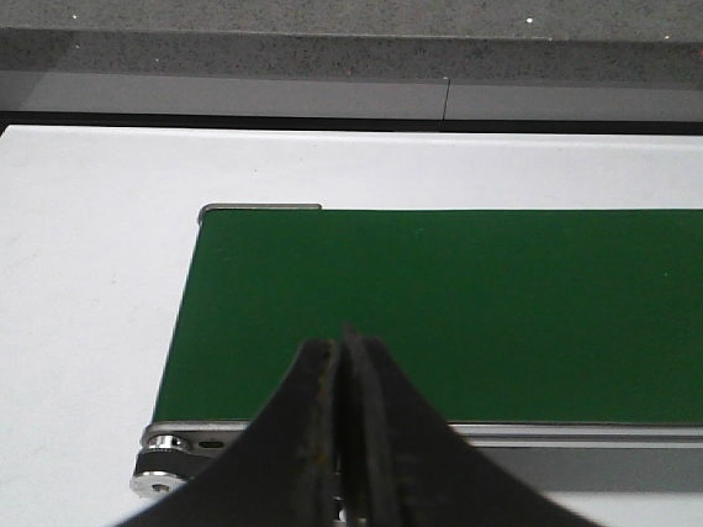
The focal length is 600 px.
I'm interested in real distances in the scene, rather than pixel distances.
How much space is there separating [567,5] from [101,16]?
413mm

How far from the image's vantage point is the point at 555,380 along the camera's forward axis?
0.309m

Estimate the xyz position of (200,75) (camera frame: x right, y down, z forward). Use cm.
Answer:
(-13.6, -16.9, 53.7)

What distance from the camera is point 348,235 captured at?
1.238ft

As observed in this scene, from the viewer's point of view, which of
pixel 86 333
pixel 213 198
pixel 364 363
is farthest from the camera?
pixel 213 198

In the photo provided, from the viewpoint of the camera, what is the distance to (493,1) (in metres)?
0.549

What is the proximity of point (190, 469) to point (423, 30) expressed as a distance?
1.294ft

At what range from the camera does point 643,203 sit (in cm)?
50.7

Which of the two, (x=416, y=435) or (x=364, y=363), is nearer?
(x=416, y=435)

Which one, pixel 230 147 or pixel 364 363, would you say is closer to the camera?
pixel 364 363

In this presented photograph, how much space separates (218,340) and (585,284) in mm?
209

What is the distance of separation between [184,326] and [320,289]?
7.8 centimetres

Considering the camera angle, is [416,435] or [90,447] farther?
[90,447]

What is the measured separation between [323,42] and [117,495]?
372 millimetres

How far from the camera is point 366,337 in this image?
11.4cm

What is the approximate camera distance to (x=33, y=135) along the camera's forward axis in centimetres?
56.1

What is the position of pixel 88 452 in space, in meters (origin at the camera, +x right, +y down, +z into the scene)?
(-0.151, 0.108, 0.350)

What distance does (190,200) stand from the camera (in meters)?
0.501

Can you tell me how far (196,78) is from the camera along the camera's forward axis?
0.540m

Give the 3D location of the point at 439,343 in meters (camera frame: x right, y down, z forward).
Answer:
(0.047, 0.042, 0.323)

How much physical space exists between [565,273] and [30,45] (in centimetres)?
47.5

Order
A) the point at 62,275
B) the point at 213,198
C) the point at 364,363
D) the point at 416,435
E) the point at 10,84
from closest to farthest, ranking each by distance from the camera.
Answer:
the point at 416,435
the point at 364,363
the point at 62,275
the point at 213,198
the point at 10,84

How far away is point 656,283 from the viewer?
355 mm
